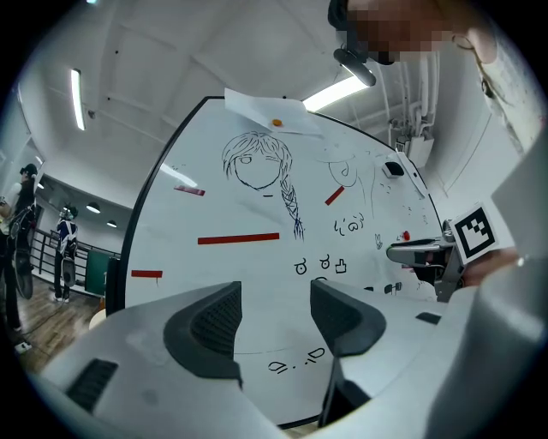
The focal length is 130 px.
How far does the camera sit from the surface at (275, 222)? around 219 mm
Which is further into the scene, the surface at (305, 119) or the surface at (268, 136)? the surface at (305, 119)
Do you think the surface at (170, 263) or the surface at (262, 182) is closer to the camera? the surface at (170, 263)
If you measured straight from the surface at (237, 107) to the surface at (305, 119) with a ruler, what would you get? around 234 mm
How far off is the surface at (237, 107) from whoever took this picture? around 280 mm
